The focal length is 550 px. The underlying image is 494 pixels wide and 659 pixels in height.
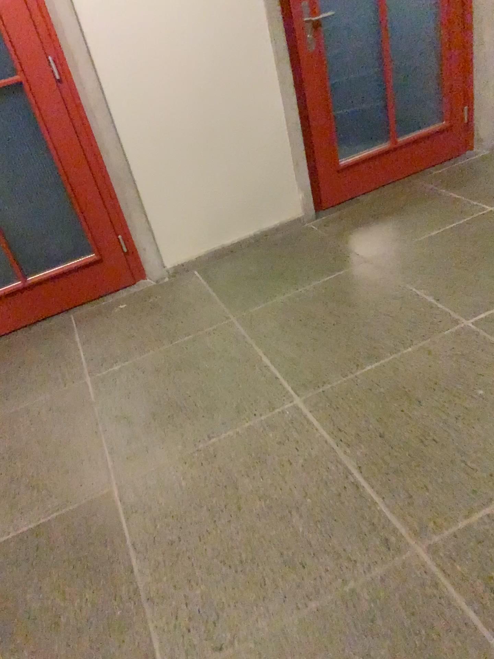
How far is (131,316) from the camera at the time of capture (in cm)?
274

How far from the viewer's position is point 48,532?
1.71 meters

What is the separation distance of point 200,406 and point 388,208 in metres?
1.71

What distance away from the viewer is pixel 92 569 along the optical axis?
5.13 feet

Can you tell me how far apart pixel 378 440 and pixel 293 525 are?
0.39 meters

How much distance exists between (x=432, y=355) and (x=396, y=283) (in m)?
0.54

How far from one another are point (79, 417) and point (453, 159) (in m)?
2.74

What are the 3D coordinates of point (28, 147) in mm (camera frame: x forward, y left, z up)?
(2574, 1023, 826)

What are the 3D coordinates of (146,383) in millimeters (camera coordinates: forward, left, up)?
(2250, 408, -251)

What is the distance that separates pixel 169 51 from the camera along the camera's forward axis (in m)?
2.53

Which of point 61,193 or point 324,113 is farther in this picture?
point 324,113

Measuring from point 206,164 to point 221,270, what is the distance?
552 millimetres

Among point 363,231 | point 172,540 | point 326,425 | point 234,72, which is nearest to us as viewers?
point 172,540

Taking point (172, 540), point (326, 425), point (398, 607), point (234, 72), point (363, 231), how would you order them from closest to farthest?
point (398, 607) < point (172, 540) < point (326, 425) < point (234, 72) < point (363, 231)

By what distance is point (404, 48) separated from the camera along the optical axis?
9.96ft

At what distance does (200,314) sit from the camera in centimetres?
261

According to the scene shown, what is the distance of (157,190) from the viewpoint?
2793 millimetres

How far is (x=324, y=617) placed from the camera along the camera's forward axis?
4.28 ft

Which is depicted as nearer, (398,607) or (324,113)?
(398,607)

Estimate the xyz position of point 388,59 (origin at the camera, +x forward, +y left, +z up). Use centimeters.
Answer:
(302, -79, 145)

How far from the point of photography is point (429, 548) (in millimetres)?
1389

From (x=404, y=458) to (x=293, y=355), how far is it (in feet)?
2.21

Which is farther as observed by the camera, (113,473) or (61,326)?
(61,326)
